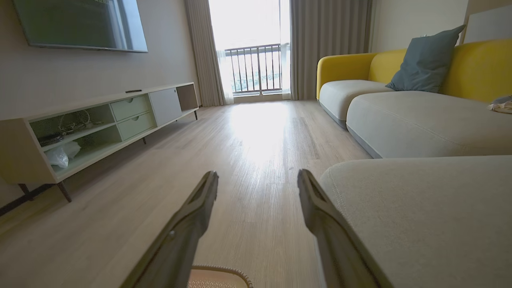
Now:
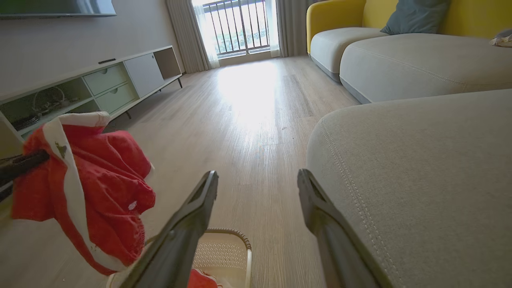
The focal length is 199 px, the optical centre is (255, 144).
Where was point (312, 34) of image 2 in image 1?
[321, 83]
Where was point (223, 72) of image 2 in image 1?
[236, 109]
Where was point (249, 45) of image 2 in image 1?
[263, 87]
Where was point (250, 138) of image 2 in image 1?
[257, 175]
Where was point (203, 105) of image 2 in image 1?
[215, 138]
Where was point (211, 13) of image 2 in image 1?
[231, 57]
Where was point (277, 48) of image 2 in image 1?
[288, 91]
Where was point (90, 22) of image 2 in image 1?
[124, 56]
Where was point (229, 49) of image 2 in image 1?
[244, 88]
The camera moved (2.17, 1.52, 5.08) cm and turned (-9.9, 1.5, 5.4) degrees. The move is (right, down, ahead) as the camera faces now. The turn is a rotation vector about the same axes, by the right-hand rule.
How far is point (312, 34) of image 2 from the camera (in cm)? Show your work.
Match in image 1: (321, 83)
Lens distortion: small
Without the rotation = (321, 83) rotated by (9.9, -1.5, -5.4) degrees = (312, 37)
Parallax in y = 37 - 34 = 3 px, too small to triangulate
Depth ≈ 240.1 cm
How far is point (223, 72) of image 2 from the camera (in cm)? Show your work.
Match in image 1: (236, 109)
Lens distortion: small
Without the rotation = (236, 109) rotated by (9.9, -1.5, -5.4) degrees = (225, 74)
Parallax in x = 225 - 223 = 2 px, too small to triangulate
Depth ≈ 288.8 cm
